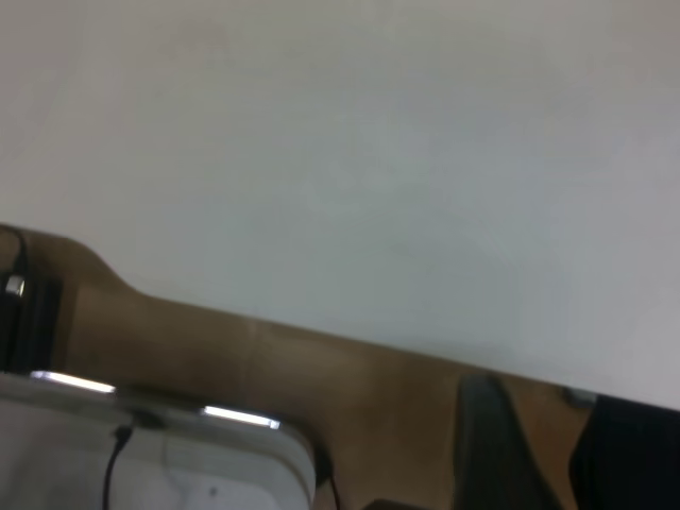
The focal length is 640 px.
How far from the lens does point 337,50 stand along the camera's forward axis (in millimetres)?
421

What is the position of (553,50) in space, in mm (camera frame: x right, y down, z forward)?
(141, -135, 420)

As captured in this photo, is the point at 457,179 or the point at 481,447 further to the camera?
the point at 457,179

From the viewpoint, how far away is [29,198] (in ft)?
1.355

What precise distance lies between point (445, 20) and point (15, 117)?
0.284m

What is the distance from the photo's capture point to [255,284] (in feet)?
1.332

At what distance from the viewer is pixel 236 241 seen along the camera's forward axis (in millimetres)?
409

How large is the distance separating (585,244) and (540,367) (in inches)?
3.22

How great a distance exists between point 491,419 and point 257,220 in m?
0.317

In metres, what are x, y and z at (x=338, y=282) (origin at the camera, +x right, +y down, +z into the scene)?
(0.003, 0.014, 0.406)

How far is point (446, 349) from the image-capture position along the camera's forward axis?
40.3cm

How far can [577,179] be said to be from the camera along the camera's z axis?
1.350ft

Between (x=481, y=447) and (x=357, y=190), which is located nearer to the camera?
(x=481, y=447)

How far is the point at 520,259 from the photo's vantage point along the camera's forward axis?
40.7 centimetres

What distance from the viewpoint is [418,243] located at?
40.8 centimetres

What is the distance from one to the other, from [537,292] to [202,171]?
0.225 metres

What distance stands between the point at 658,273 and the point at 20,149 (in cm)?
40.9

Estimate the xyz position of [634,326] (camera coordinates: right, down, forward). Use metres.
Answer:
(0.186, 0.041, 0.403)

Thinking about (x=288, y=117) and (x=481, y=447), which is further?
(x=288, y=117)

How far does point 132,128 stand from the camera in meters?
0.417

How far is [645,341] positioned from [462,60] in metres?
0.211
